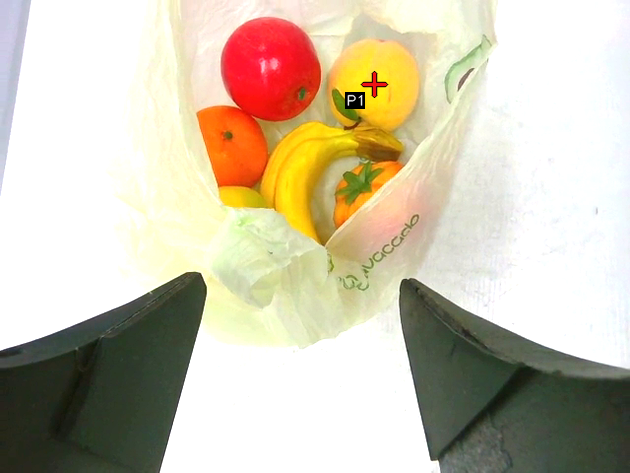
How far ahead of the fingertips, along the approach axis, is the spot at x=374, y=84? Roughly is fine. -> 212 millimetres
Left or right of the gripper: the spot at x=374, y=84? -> right
